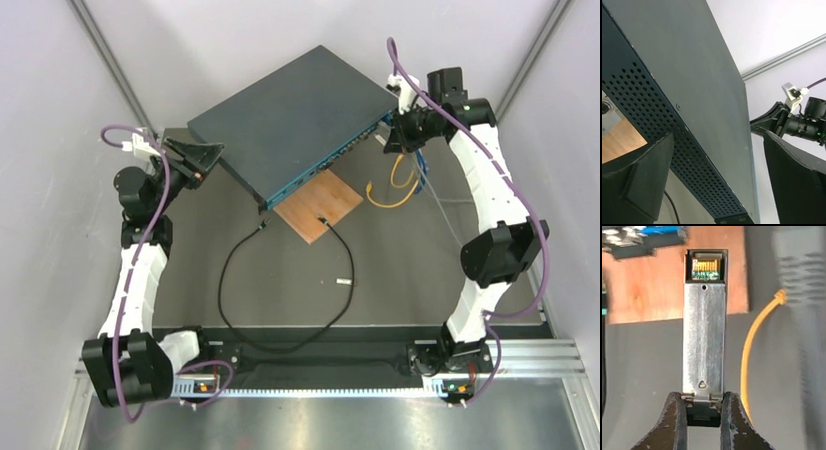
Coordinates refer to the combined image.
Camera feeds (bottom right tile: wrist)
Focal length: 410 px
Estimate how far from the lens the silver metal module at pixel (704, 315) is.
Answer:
Roughly 13.0 cm.
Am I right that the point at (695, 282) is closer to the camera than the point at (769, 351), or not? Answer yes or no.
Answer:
Yes.
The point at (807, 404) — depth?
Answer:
Roughly 13.5 cm.
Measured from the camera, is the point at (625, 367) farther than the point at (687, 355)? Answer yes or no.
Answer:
Yes.
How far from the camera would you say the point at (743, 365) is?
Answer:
Roughly 37.6 cm.
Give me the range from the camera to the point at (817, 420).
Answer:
Roughly 13.6 cm.
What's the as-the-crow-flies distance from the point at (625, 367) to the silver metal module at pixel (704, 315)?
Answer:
Roughly 30.9 cm.
